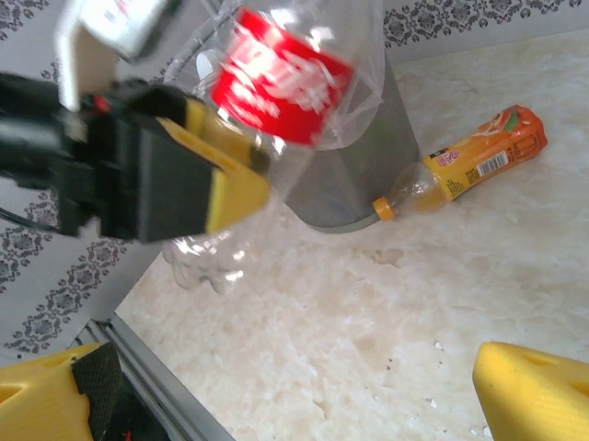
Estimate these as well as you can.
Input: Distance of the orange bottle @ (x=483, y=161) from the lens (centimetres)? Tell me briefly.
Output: The range from the camera to the orange bottle @ (x=483, y=161) is 40.8 centimeters.
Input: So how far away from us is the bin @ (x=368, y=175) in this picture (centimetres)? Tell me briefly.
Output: The bin @ (x=368, y=175) appears at a camera distance of 44.9 centimeters.
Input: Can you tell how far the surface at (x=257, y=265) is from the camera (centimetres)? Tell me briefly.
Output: Seen from the camera, the surface at (x=257, y=265) lies at a depth of 58.5 centimeters.
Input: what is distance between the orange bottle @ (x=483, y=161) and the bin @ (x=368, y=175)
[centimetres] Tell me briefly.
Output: The vector from the orange bottle @ (x=483, y=161) to the bin @ (x=368, y=175) has a length of 13.0 centimeters.
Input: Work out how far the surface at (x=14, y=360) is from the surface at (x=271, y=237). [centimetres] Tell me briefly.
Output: distance from the surface at (x=14, y=360) to the surface at (x=271, y=237) is roughly 56.5 centimeters
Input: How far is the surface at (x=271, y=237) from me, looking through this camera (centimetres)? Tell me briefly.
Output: The z-distance from the camera to the surface at (x=271, y=237) is 60.8 centimeters.
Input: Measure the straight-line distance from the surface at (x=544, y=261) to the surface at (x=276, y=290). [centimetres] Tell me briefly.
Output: Measured point to point, the surface at (x=544, y=261) and the surface at (x=276, y=290) are 32.9 centimeters apart.
